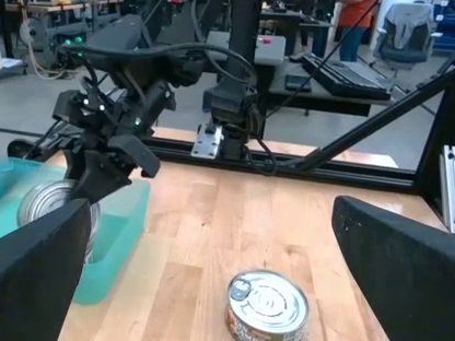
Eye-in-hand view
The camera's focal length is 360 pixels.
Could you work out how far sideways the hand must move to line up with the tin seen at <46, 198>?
Roughly 6.3 inches left.
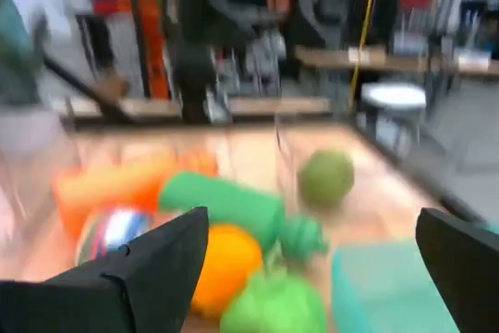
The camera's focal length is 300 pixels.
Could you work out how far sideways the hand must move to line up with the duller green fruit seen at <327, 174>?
Roughly 1.8 inches right.
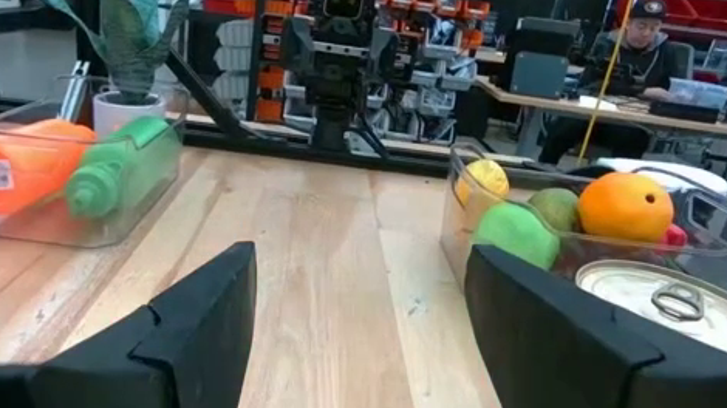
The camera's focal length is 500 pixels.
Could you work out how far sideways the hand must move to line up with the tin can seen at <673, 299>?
Roughly 6.9 inches right.
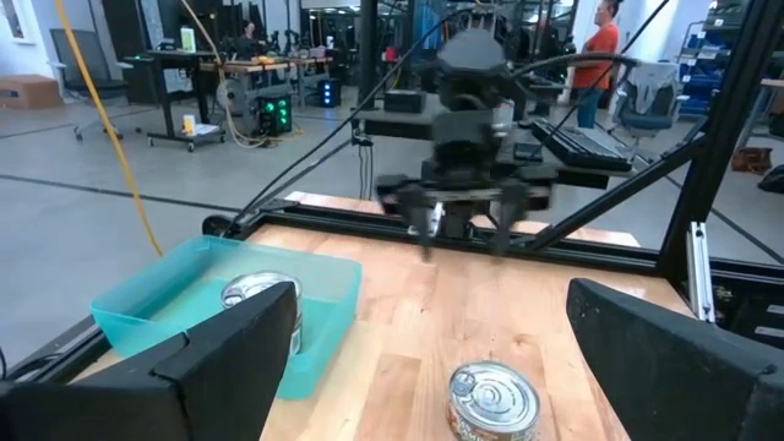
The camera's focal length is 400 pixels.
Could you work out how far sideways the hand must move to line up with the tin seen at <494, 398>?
Roughly 3.3 inches right.
